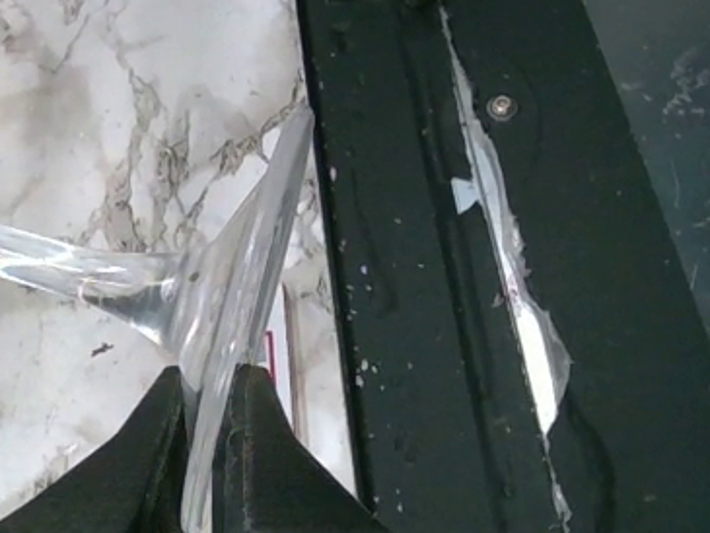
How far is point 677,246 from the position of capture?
1.063 ft

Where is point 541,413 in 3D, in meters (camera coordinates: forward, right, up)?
(0.297, 0.063, -0.050)

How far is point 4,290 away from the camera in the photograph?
0.340m

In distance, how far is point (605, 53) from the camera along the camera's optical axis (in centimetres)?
36.9

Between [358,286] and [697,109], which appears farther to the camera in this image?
[697,109]

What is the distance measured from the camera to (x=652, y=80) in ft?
1.181

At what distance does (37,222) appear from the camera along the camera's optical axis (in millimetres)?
355

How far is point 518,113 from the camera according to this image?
357 millimetres

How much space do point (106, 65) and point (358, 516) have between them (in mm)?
354

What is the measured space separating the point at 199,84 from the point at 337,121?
70 millimetres

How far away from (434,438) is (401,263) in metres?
0.071

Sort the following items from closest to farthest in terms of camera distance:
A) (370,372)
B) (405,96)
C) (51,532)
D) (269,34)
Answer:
(51,532) < (370,372) < (405,96) < (269,34)

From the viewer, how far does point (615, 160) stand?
344 mm

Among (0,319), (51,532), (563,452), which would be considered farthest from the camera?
(0,319)

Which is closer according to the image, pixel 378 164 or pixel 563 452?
pixel 563 452

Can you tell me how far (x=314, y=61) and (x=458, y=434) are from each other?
7.20 inches

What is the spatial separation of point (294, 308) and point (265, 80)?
117 millimetres

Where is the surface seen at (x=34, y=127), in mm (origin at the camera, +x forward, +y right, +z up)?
(381, -151, 66)

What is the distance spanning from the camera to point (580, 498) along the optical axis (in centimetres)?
28.3

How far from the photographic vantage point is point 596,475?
0.286 metres

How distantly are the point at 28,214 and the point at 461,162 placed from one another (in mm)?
187

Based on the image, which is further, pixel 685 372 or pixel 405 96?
pixel 405 96

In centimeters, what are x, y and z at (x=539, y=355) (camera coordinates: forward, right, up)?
(30.8, 6.4, -3.1)
